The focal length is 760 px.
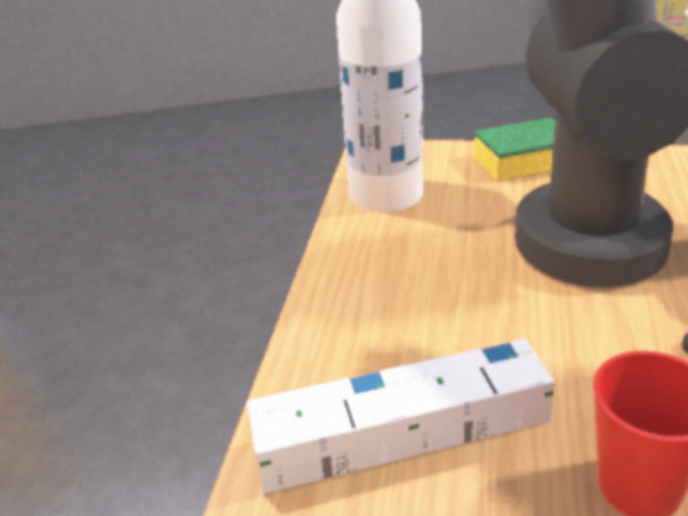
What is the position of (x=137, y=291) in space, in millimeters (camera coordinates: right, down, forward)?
(-504, 79, 1917)

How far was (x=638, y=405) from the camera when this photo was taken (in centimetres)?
46.4

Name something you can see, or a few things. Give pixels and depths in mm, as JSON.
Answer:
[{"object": "bottle", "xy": [380, 63], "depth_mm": 664}, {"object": "sponge", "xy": [516, 149], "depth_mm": 771}, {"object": "cup", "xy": [660, 407], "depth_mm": 460}]

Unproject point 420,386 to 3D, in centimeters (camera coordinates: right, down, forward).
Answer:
(4.9, 8.2, 49.7)

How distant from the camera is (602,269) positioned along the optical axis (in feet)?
2.008

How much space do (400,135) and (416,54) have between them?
0.250ft

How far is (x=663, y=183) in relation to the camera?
76.0 cm

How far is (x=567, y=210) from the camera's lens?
63.0cm

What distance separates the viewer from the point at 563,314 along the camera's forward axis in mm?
602

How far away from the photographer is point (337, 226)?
0.733m

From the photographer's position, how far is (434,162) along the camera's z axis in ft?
2.724

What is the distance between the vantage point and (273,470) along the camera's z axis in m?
0.474
